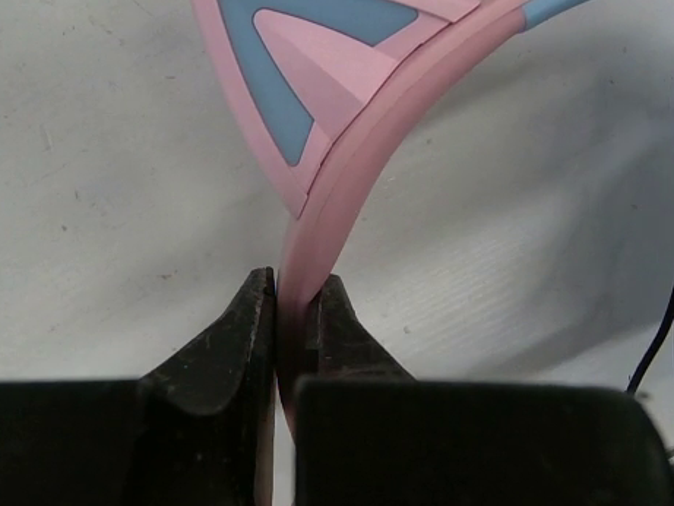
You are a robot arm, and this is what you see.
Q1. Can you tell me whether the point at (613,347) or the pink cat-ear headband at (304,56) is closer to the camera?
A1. Should be the pink cat-ear headband at (304,56).

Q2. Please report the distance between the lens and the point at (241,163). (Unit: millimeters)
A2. Roughly 176mm from the viewpoint.

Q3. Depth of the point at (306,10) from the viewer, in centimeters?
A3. Estimated at 10.3cm.

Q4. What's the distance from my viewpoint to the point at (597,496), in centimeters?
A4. It's roughly 3.2cm from the lens.

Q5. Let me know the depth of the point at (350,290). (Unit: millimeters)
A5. Close to 204mm.

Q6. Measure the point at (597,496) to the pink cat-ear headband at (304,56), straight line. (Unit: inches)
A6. Around 3.6in.

